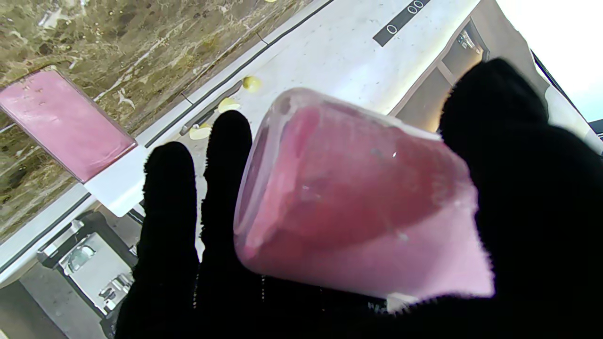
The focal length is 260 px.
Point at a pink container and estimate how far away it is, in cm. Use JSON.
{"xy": [53, 111], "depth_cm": 21.8}
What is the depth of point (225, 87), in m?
0.567
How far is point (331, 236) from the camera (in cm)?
7.4
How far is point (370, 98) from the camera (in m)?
0.616
